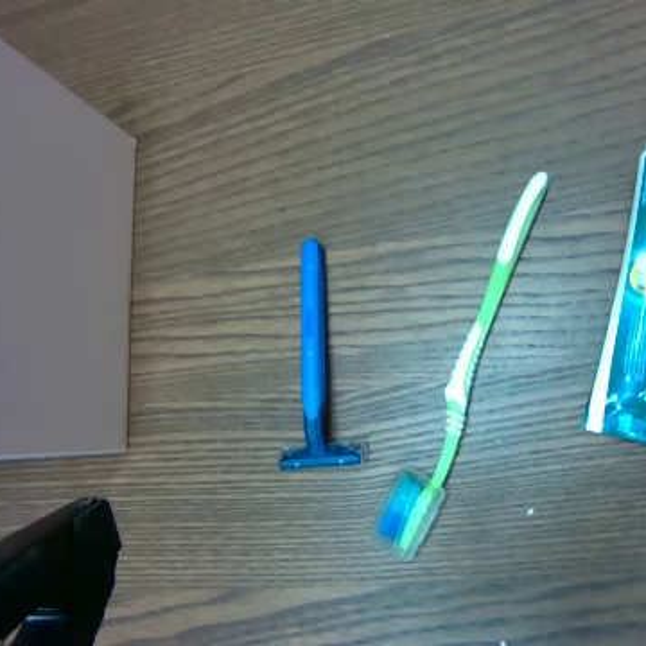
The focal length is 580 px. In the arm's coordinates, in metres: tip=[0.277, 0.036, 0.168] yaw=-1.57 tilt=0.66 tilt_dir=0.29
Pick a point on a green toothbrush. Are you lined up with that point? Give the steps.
Green toothbrush: pixel (471, 366)
Where the gripper would land if it went straight down: (470, 472)
Offset right in the picture ~ 0.002 m
Offset up in the picture ~ 0.047 m
Picture right, in the arm's axes = (cos(yaw), sin(yaw)) = (cos(-1.57), sin(-1.57)) = (0.001, -1.000)
Picture up, in the arm's axes = (-sin(yaw), cos(yaw)) = (1.000, 0.001)
Move = offset right * picture right + offset up * picture up = 0.002 * (0.001, -1.000) + 0.047 * (1.000, 0.001) = (0.047, -0.002) m
Target = tip + move = (0.277, 0.036) + (0.047, -0.002) = (0.324, 0.034) m
Length of the move = sqrt(0.047**2 + (-0.002)**2) = 0.047 m
Lined up (within 0.02 m)? 0.047 >= 0.02, so no
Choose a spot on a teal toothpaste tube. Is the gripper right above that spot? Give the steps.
Teal toothpaste tube: pixel (645, 307)
Where the gripper would land if it went straight down: (470, 472)
Offset right in the picture ~ 0.076 m
Offset up in the picture ~ 0.069 m
Picture right, in the arm's axes = (cos(yaw), sin(yaw)) = (cos(-1.57), sin(-1.57)) = (0.001, -1.000)
Picture up, in the arm's axes = (-sin(yaw), cos(yaw)) = (1.000, 0.001)
Move = offset right * picture right + offset up * picture up = 0.076 * (0.001, -1.000) + 0.069 * (1.000, 0.001) = (0.069, -0.076) m
Target = tip + move = (0.277, 0.036) + (0.069, -0.076) = (0.346, -0.040) m
Length of the move = sqrt(0.069**2 + (-0.076)**2) = 0.103 m
Lined up (within 0.02 m)? 0.103 >= 0.02, so no
